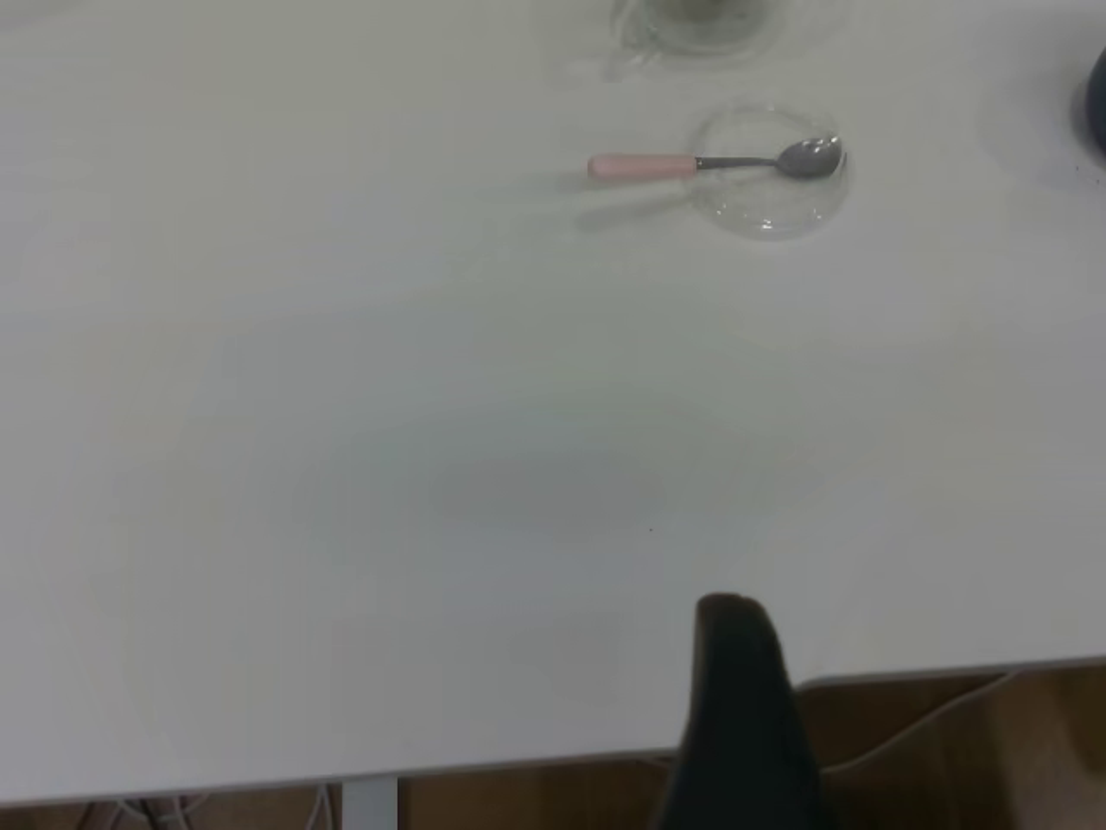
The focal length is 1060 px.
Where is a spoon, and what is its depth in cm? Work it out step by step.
Location: (816, 156)
Endpoints: (590, 176), (841, 156)
Apparent size = sqrt((841 - 590)^2 + (176 - 156)^2) = 252 px
Real size: about 13.9 cm
Depth = focal length * real size / apparent size = 1060 * 13.9 / 252 = 58.5 cm
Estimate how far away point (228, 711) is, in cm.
46.1
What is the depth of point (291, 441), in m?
0.51
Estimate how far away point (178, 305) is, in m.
0.55
